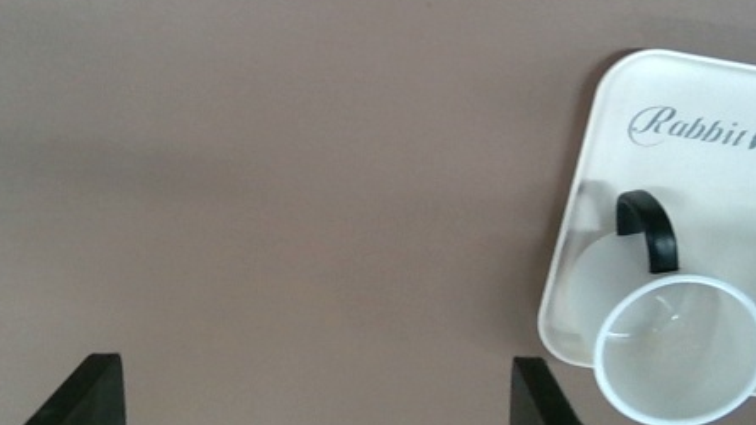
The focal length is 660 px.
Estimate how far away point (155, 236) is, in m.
0.46
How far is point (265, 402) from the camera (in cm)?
48.7
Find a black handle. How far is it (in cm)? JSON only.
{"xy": [641, 214], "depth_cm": 37.1}
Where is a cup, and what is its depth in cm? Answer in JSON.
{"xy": [678, 341], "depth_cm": 43.3}
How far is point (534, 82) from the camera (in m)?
0.42
